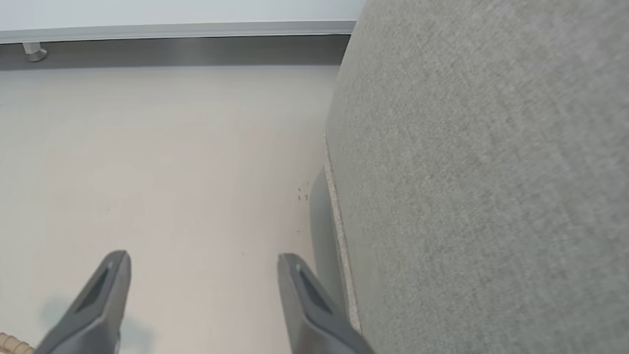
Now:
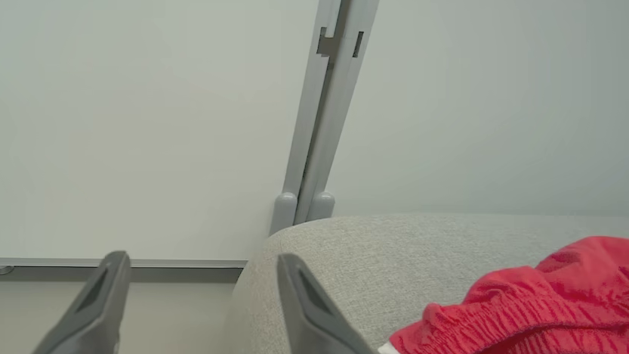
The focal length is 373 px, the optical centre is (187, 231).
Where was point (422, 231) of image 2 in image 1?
out of view
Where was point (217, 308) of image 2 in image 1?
[308, 93]
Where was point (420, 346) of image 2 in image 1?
out of view
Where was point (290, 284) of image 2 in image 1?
on the gripper
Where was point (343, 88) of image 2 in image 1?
out of view
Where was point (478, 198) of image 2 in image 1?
out of view
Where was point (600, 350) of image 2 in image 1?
out of view
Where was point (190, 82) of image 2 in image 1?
out of view
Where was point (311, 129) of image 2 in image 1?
out of view
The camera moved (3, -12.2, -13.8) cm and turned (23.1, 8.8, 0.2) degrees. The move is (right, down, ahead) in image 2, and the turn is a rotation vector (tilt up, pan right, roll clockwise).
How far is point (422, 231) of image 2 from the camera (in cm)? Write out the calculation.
In image 1: out of view, so can't triangulate
Depth by eye ≈ 36.0 cm
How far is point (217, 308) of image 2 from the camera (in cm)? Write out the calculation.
In image 1: (308, 93)
Lens distortion: small
Without the rotation = (308, 93) rotated by (-23.1, -8.8, -0.2) degrees = (241, 251)
Shift in y = 251 - 308 = -57 px
Pixels from centre = 251 - 231 = 20 px
Depth = (focal length × move down - pixels from centre × move ahead) / shift = (373 × (-12.2) - 20 × (-13.8)) / (-57) = (-4550.6 - (-276)) / (-57) = -4274.6 / (-57) = 75.0 cm
